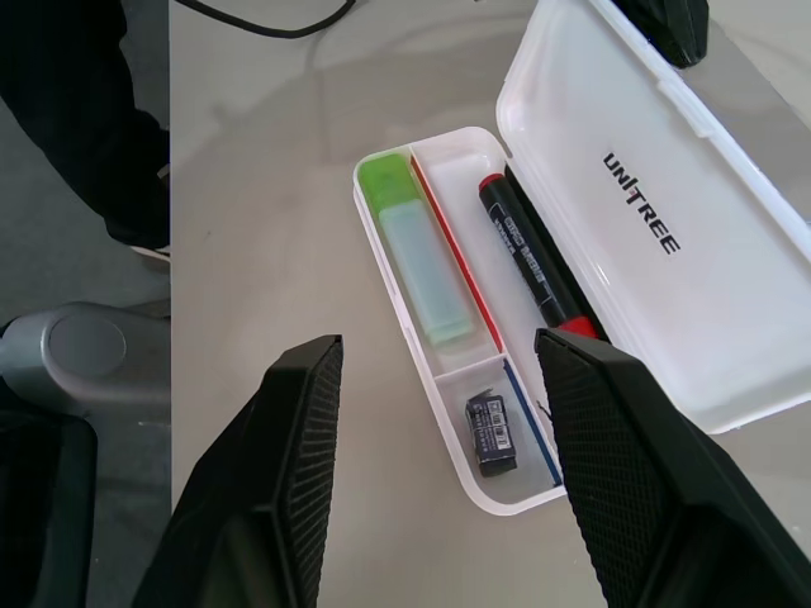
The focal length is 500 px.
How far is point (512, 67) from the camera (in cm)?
27.2
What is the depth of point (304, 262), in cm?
28.6
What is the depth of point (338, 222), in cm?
29.8
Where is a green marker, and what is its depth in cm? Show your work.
Position in the image: (393, 195)
Opposite edges: (394, 258), (439, 238)
Span in the image = sqrt((439 - 394)^2 + (258 - 238)^2) = 49 px
Physical span: about 2.7 cm
Distance from the camera = focal length * physical span / span in the image = 500 * 2.7 / 49 = 27.6 cm
